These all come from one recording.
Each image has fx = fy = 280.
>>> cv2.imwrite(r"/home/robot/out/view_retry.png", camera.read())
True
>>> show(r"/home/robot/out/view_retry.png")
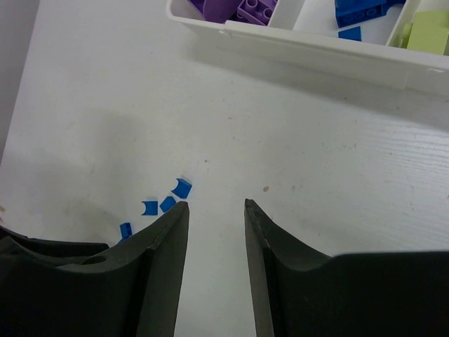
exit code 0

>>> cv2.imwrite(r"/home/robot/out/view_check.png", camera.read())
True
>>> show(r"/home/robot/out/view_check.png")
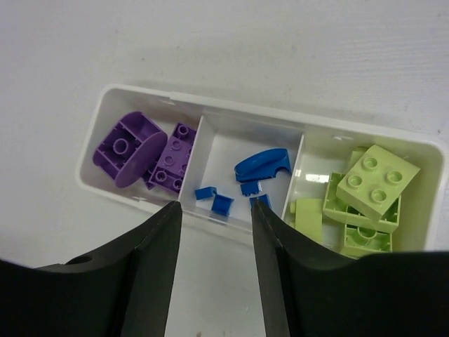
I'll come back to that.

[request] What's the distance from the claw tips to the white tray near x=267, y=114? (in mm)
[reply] 87 millimeters
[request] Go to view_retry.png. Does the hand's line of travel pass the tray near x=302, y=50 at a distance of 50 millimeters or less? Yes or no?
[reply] No
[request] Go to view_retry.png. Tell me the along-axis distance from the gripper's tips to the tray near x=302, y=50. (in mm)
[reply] 107 millimeters
